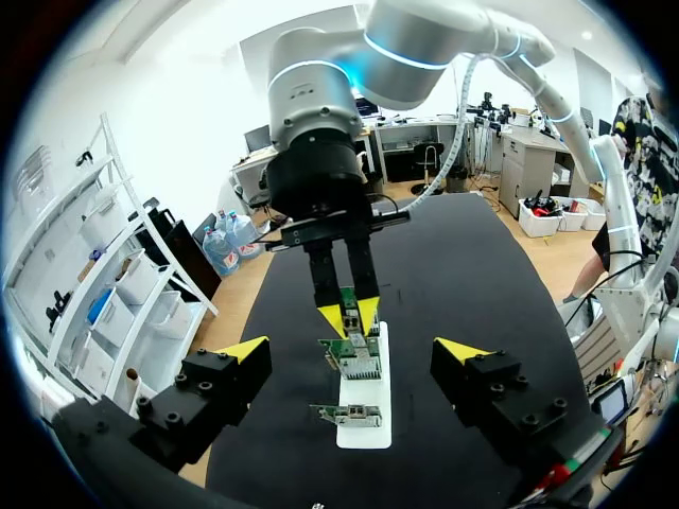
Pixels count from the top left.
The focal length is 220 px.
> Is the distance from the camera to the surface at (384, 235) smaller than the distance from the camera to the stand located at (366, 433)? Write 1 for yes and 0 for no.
0
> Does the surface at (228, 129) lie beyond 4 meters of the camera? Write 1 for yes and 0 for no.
0
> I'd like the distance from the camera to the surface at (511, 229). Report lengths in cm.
156.1 centimeters
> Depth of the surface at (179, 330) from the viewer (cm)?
118.2 centimeters
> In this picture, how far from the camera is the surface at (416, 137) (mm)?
2529 millimeters
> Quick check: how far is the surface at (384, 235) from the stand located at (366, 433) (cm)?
47.9 centimeters
